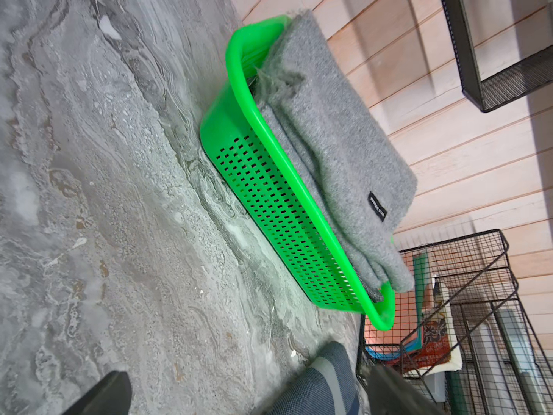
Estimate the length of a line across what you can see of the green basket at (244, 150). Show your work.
Physical size ≈ 31.1 cm
Opposite edges: (230, 41), (332, 309)
Apparent size = √((332 - 230)² + (309 - 41)²) = 287 px
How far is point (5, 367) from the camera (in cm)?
13.6
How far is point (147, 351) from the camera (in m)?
0.192
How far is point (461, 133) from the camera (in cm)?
46.7
